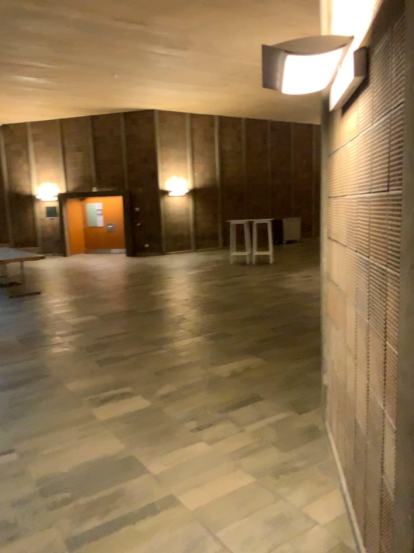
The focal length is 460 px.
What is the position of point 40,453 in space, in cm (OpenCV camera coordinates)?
(-108, 116, 296)

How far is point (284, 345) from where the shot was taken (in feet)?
16.2

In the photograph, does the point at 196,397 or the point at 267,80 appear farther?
the point at 196,397

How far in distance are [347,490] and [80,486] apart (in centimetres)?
146

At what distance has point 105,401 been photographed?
371 cm

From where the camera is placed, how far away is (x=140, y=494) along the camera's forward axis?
2.50 meters

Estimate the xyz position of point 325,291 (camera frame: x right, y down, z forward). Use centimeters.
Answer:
(75, 11, 291)

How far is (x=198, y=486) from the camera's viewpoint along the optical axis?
2.55m

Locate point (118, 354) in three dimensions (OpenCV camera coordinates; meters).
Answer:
(-0.95, 0.84, 4.85)

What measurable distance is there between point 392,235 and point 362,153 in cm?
56

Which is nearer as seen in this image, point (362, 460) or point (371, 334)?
point (371, 334)

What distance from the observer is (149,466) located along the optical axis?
2.76 meters

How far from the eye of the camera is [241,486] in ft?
8.32

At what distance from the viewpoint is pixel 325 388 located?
305 cm

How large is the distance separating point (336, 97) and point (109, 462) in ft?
7.96

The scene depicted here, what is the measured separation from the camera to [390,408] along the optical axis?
4.56 feet

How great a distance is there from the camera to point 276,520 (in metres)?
2.25

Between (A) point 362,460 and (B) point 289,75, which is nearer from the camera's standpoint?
(A) point 362,460

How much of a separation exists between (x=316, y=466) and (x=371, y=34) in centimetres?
224

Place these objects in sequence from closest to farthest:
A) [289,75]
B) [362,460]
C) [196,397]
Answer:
[362,460] → [289,75] → [196,397]

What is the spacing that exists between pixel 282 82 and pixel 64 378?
330 cm

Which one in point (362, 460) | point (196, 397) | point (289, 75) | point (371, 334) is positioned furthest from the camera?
point (196, 397)

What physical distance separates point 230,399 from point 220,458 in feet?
2.80
